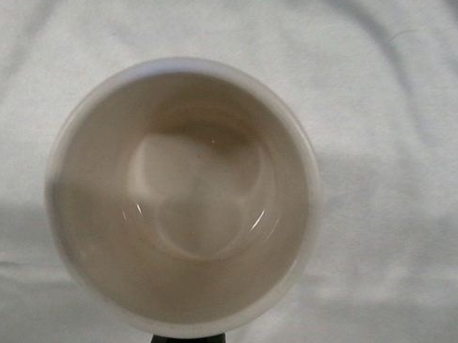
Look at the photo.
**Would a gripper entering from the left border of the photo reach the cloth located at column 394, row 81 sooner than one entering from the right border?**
No

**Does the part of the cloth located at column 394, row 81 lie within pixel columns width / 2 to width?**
Yes

